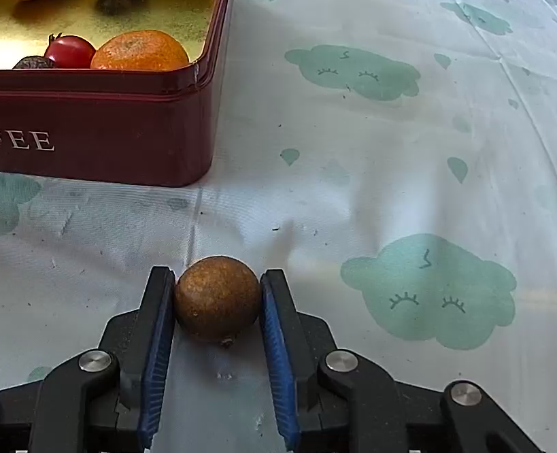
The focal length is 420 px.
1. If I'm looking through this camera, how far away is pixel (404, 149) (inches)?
7.0 inches
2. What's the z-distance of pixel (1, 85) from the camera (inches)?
4.2 inches
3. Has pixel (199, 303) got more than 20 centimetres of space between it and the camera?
nope
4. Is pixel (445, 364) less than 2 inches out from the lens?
nope
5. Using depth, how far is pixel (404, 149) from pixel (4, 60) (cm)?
21.2 centimetres
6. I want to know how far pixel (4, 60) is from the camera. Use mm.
179 millimetres
